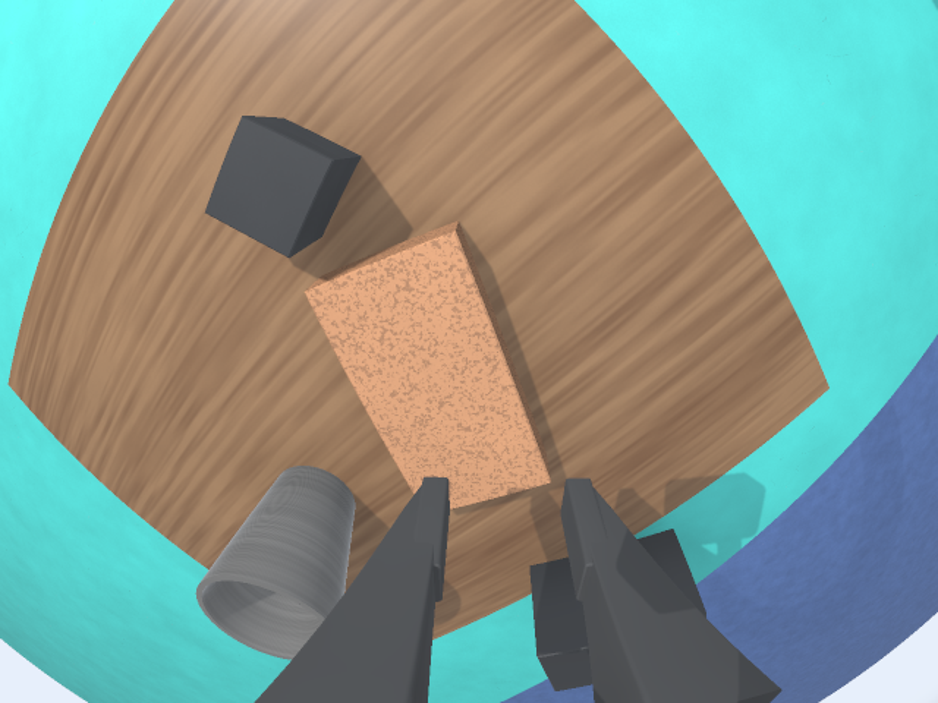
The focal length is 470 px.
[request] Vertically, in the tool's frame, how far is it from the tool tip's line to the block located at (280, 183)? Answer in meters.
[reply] 0.10 m up.
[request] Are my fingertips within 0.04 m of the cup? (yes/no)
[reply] No.
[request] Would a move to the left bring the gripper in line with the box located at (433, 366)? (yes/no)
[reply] Yes.
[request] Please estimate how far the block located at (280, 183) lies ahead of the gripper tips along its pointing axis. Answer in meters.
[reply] 0.03 m.
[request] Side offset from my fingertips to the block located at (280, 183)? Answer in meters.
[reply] 0.08 m to the left.
